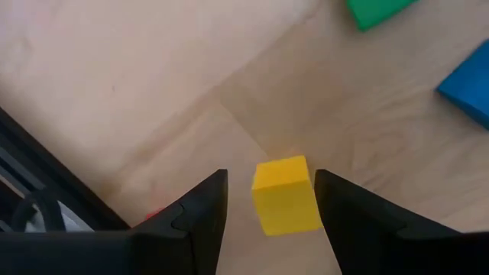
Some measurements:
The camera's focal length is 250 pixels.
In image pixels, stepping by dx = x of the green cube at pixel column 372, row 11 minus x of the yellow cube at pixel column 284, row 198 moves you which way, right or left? right
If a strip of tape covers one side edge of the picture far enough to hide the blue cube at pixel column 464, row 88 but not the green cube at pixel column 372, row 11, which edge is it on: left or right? right
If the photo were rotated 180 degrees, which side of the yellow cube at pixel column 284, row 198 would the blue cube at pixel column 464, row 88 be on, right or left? left
